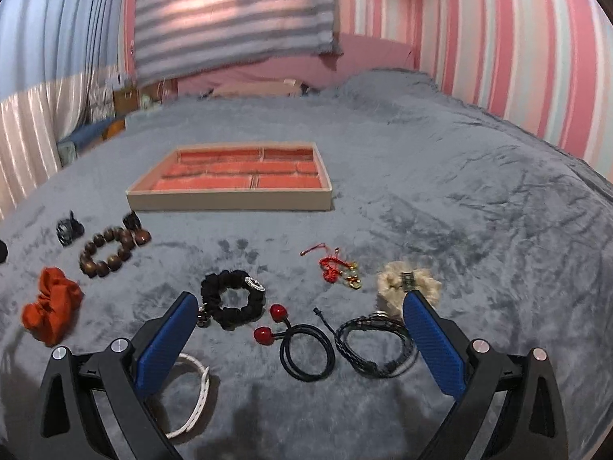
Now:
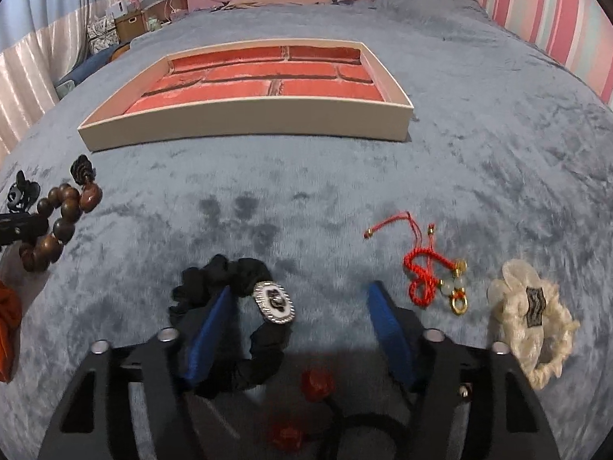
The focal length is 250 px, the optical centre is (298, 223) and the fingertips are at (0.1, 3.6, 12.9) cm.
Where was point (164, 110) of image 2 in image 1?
[186, 193]
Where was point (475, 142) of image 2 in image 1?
[379, 204]
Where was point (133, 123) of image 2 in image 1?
[165, 198]
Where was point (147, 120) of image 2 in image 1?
[176, 198]
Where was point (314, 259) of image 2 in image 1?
[276, 265]
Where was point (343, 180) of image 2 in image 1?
[292, 232]
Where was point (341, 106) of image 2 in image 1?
[291, 193]
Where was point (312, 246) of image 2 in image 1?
[275, 259]
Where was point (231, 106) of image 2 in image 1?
[229, 194]
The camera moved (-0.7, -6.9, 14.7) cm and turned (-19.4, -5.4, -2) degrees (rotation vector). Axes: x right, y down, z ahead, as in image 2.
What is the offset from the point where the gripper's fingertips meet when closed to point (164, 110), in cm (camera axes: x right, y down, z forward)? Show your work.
Same point in image 1: (186, 193)
Lens distortion: too large to triangulate
Estimated depth ≈ 17.1 cm
Right of the camera ≈ -11.2 cm
Down from the camera ≈ -9.4 cm
From the fingertips = (right, down, depth) − fingertips = (-11.2, -9.4, 17.1) − (0.1, 3.6, 12.9) = (-11.3, -13.0, 4.2) cm
Is that point where the fingertips would close? no
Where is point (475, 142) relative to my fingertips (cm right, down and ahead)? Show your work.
Same point in image 1: (379, 204)
Lens distortion: too large to triangulate
Estimated depth ≈ 19.3 cm
Right of the camera ≈ 17.6 cm
Down from the camera ≈ -8.1 cm
From the fingertips = (right, down, depth) − fingertips = (17.6, -8.1, 19.3) − (0.1, 3.6, 12.9) = (17.5, -11.7, 6.4) cm
Is that point where the fingertips would close? no
